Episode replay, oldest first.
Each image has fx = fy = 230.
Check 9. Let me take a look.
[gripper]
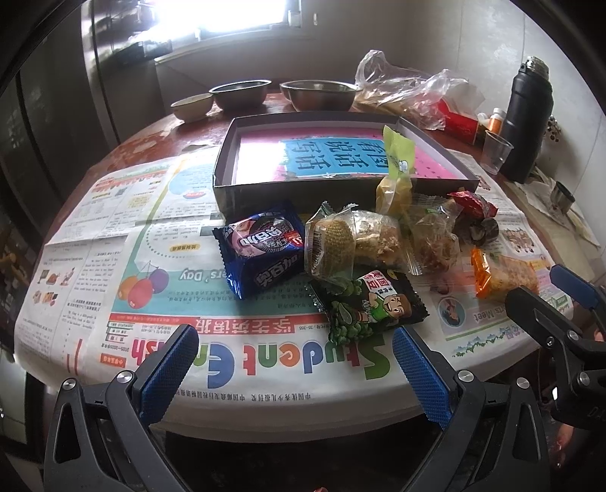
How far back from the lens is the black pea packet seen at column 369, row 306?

~13.7 centimeters

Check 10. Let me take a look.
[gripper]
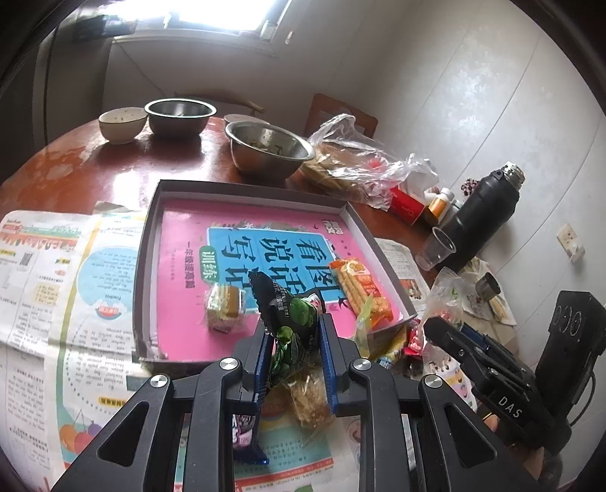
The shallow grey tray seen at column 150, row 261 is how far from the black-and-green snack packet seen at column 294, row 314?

~17.3 centimeters

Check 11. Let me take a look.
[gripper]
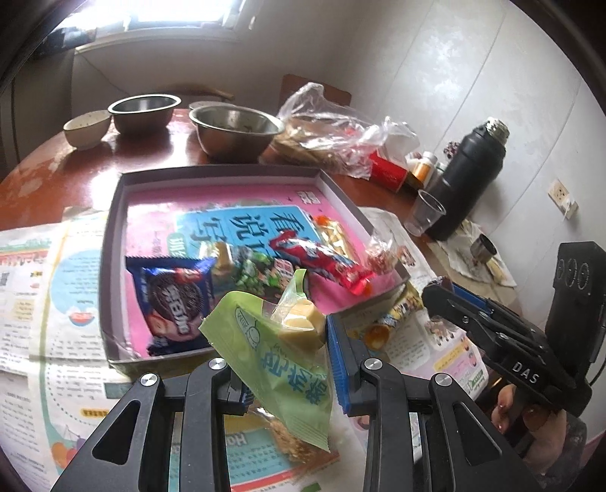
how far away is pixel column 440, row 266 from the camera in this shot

~38.2 centimeters

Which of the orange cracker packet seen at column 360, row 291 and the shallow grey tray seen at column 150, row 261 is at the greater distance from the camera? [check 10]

the orange cracker packet

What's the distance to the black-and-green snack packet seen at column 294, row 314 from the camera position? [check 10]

~10.9 centimeters

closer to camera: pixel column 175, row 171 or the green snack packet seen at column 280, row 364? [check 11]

the green snack packet seen at column 280, row 364

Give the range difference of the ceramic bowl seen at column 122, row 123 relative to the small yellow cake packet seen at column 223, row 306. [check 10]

~10.1 centimeters

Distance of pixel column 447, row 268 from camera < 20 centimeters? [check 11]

no

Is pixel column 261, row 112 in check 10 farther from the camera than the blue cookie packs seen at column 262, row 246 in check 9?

yes

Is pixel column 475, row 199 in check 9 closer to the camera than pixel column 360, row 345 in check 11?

no

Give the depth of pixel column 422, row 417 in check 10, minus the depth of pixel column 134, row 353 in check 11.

-7.5 centimeters

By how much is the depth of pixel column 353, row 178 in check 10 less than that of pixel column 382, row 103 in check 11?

52.9 centimeters

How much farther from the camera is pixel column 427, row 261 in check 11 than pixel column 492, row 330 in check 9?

23.4 centimeters

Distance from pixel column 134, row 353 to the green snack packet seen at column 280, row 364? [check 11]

~12.2 centimeters

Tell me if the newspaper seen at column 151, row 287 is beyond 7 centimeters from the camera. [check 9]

yes

